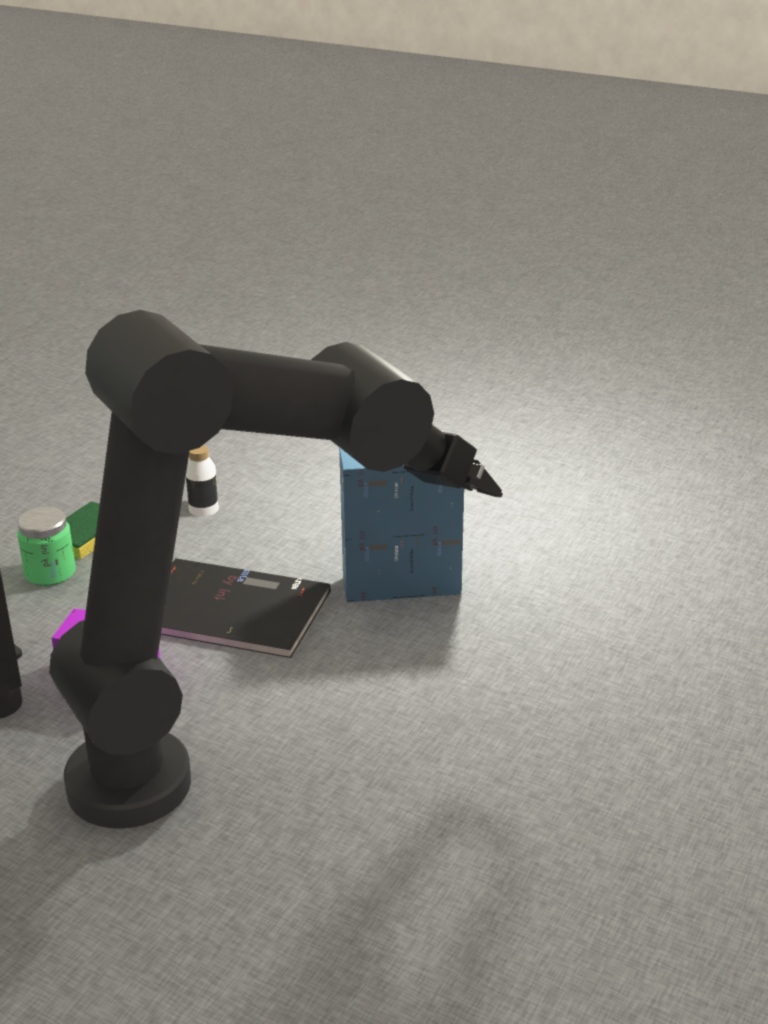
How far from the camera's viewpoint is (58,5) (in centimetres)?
555.4

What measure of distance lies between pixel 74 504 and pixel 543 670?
0.815m

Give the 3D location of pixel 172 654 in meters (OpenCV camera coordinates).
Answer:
(-0.279, 0.188, 1.769)

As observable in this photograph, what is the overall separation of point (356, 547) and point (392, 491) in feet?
0.321

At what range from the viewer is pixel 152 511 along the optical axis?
4.434ft

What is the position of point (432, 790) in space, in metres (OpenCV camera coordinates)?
(0.056, 0.320, 1.542)

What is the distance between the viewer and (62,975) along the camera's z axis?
1321mm

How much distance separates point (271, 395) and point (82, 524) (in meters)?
0.729

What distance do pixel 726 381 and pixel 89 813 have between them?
58.49 inches

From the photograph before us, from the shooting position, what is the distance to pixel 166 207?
11.024ft

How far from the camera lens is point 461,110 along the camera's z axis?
414.5 centimetres

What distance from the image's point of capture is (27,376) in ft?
8.242

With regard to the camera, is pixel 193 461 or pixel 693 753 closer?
pixel 693 753

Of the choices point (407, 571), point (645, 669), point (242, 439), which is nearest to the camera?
point (645, 669)

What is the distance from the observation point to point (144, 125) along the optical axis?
4026 mm

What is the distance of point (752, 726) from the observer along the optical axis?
1634mm

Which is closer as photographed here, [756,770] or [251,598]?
[756,770]
